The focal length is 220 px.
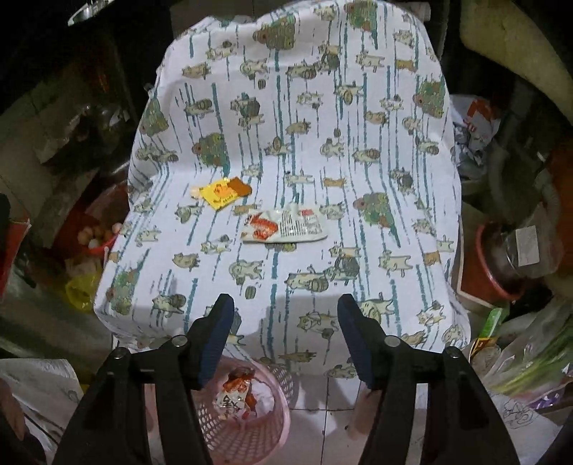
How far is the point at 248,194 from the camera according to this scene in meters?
0.35

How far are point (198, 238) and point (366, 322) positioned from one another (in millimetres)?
279

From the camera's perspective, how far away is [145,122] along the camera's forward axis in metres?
0.28

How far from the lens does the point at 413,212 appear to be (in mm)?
324

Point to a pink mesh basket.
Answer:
[265, 433]

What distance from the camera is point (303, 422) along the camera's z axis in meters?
0.41

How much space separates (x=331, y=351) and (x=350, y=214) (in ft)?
0.66

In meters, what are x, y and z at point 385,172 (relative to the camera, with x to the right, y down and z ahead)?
(0.185, -0.128, 0.368)

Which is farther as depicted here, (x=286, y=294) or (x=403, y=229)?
(x=403, y=229)

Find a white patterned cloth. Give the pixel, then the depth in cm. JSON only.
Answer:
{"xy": [294, 118], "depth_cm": 34.2}

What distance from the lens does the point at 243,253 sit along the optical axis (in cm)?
29.3

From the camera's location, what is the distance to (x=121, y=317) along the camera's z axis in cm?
23.7

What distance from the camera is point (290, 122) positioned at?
1.138 feet

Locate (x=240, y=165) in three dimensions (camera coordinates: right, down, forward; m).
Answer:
(-0.086, -0.143, 0.394)

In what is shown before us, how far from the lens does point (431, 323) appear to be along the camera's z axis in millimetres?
222

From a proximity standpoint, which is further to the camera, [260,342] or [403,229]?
[403,229]

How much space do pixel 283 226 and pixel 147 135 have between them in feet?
0.98

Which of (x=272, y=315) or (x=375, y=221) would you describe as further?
(x=375, y=221)

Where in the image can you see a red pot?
[487, 279]

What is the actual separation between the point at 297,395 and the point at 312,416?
0.236ft
